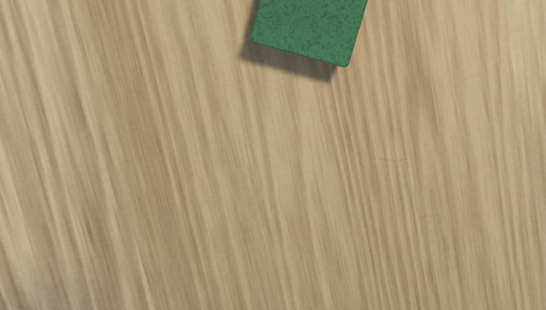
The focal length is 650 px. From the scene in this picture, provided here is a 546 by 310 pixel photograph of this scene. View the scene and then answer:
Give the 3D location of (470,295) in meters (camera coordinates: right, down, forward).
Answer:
(0.141, 0.100, 0.464)

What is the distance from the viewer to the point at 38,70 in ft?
1.393

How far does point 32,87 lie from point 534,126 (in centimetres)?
33.5

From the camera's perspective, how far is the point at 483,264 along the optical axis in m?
0.458

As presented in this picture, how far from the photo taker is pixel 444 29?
0.415 meters

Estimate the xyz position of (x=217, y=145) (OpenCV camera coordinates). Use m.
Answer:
(-0.037, -0.006, 0.436)

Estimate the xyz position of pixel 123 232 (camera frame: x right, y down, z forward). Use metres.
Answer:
(-0.104, 0.054, 0.454)

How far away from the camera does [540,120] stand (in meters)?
0.431

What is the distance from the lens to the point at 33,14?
0.415 metres

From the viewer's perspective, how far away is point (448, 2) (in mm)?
410

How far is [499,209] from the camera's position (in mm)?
447

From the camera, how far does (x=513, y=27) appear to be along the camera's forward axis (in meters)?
0.415

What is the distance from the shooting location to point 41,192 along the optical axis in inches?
17.60
